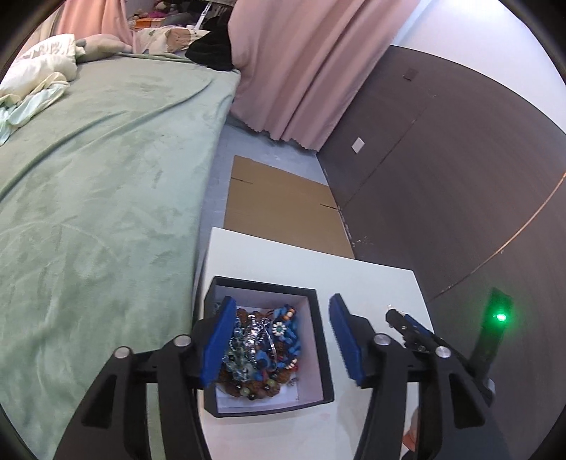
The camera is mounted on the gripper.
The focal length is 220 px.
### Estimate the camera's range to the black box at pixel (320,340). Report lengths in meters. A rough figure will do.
About 0.19 meters.

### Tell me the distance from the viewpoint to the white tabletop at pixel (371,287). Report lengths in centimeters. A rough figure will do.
About 35 centimeters.

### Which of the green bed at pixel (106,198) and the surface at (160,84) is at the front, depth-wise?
The closer one is the green bed at pixel (106,198).

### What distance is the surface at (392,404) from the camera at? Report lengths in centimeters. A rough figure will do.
About 4 centimeters from the camera.

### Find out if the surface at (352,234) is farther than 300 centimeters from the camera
no

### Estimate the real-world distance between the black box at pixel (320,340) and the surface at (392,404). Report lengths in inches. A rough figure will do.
That's roughly 6 inches.

